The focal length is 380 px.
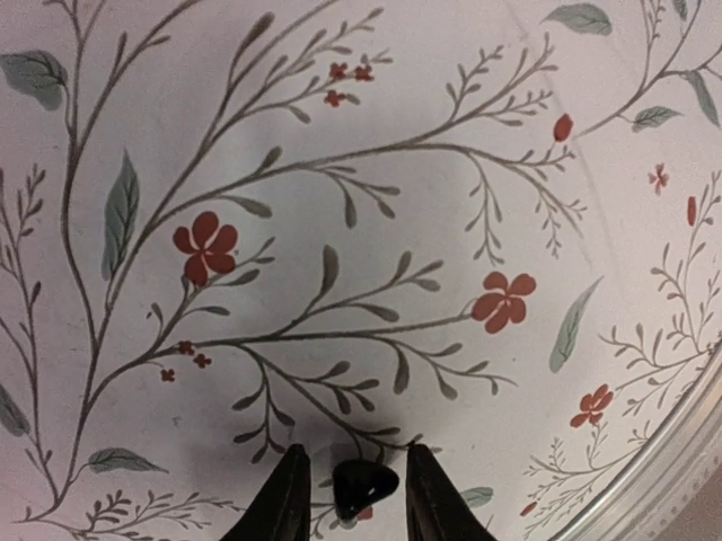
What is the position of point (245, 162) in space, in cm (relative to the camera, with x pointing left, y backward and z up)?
(2.4, -7.7, 2.1)

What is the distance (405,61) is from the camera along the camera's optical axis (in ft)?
0.251

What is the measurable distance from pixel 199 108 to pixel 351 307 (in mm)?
56

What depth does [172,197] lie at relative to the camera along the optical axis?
75 mm

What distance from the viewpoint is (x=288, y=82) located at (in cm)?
7.4

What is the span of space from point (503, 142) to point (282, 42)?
5.6 cm

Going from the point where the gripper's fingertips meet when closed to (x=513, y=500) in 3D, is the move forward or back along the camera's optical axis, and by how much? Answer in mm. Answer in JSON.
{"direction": "forward", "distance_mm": 23}

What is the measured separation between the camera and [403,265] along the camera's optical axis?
88 mm

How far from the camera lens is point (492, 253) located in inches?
3.57

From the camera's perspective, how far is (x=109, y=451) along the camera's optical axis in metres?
0.087

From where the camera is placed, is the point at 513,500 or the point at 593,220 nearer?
the point at 593,220

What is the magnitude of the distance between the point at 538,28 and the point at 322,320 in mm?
92

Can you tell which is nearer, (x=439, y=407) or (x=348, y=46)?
(x=348, y=46)

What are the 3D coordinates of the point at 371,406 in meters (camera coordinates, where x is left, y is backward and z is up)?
(-0.004, -0.095, -0.037)

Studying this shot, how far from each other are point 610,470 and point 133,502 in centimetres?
18.5

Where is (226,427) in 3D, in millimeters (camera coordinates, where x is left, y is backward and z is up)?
(34, -90, -42)

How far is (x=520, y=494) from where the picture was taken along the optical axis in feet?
0.382

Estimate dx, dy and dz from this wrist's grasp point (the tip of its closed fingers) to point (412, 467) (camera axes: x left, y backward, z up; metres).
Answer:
(-0.013, 0.009, 0.002)

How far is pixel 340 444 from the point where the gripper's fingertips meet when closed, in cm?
0.7

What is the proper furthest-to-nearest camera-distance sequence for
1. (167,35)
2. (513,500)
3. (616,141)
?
(513,500)
(616,141)
(167,35)

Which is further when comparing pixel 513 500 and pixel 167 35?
pixel 513 500

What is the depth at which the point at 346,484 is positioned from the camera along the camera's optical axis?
9.3cm

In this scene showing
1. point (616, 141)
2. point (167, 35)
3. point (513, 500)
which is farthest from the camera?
point (513, 500)

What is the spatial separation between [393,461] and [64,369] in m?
0.095

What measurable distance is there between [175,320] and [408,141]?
0.067 m

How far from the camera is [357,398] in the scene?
0.094m

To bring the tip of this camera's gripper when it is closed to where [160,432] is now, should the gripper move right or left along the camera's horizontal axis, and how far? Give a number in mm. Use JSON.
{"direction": "left", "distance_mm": 53}
